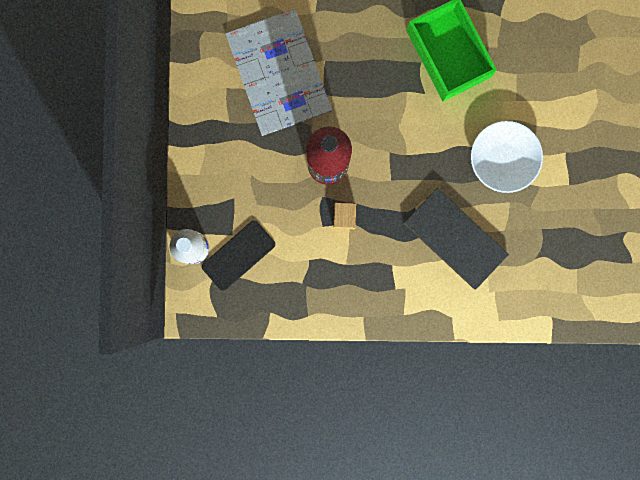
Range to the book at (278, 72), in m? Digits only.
2.08
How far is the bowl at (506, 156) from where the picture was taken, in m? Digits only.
2.08
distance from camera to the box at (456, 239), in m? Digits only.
2.05
